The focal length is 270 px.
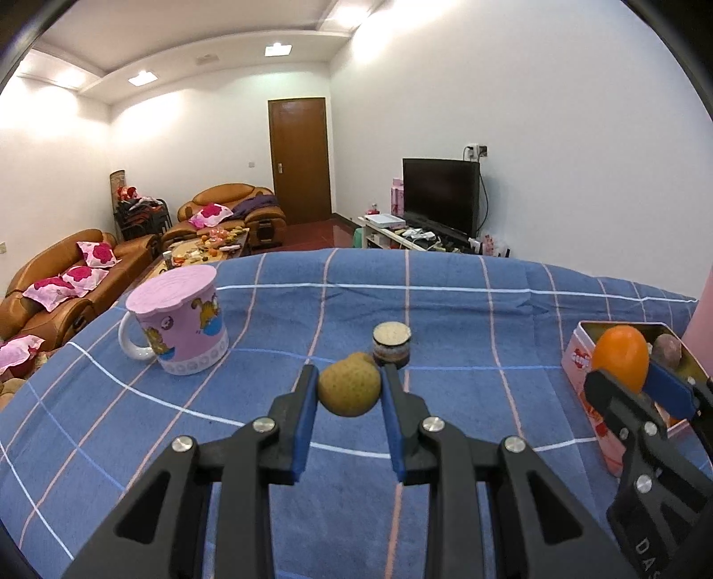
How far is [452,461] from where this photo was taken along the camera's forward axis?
6.1 centimetres

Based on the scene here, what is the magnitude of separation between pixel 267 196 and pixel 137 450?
3.556m

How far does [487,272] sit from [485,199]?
4.622ft

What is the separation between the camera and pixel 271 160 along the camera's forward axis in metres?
3.599

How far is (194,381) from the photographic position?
223 mm

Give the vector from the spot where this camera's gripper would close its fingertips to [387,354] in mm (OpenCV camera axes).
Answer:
(33, 7, 97)

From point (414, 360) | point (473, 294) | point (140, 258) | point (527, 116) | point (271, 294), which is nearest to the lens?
point (414, 360)

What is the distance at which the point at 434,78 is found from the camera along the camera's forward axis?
139.9 cm

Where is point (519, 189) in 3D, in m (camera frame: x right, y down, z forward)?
(0.898, -0.601, 1.133)

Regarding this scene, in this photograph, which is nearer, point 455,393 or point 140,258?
point 455,393

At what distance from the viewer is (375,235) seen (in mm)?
2161

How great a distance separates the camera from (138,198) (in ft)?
8.998

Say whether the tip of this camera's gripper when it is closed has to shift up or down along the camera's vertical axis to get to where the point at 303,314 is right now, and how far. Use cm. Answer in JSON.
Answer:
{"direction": "up", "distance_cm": 2.4}

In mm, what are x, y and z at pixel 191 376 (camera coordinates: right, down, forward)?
(-154, 70, 230)

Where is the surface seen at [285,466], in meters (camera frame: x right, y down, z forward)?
(-0.017, 0.045, 0.065)

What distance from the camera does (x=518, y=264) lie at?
27.6 centimetres

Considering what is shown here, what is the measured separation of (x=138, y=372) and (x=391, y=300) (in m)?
0.289

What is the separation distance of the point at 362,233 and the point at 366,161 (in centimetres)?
109.3

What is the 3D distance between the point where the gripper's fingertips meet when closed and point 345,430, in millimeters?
74

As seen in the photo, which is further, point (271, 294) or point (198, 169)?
point (198, 169)

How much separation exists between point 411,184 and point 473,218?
25.89 inches

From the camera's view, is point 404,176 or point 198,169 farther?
point 198,169

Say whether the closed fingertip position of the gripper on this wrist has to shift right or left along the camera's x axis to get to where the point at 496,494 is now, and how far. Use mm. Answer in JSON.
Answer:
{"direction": "right", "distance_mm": 42}

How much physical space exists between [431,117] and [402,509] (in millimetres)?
2201

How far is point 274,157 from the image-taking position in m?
3.593

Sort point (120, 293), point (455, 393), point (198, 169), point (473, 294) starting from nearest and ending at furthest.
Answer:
point (455, 393), point (473, 294), point (120, 293), point (198, 169)

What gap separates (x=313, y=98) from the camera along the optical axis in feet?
10.958
